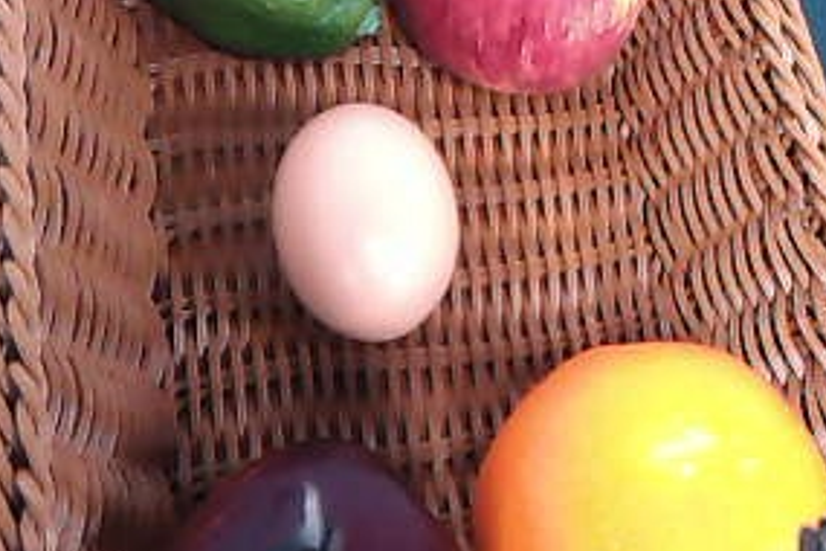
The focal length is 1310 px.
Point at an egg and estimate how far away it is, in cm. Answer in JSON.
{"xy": [360, 207], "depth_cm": 30.0}
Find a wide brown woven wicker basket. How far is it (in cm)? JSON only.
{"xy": [676, 198], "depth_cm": 35.5}
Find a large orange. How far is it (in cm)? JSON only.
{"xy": [650, 488], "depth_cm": 26.4}
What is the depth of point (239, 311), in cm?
32.5
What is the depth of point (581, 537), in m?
0.261
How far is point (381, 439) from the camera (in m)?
0.322
